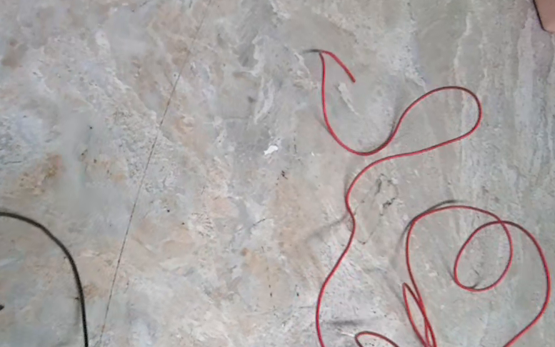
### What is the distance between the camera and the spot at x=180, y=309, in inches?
approximately 9.8 inches

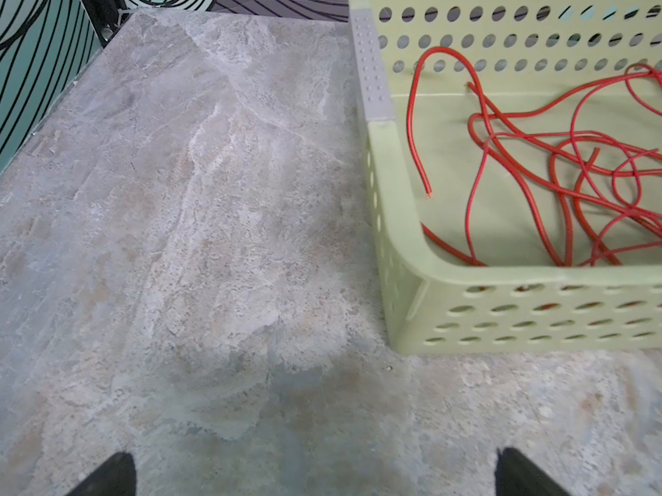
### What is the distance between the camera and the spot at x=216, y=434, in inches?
approximately 5.9 inches

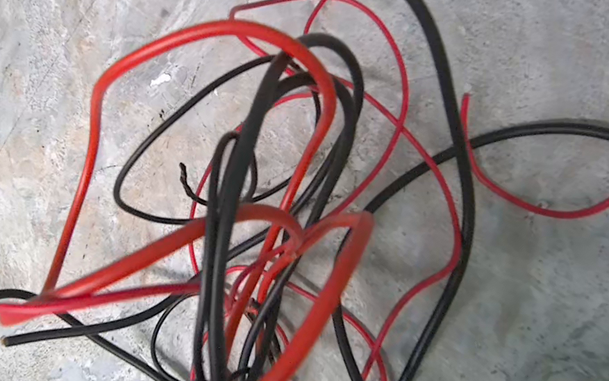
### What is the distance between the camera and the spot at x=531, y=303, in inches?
approximately 6.0 inches

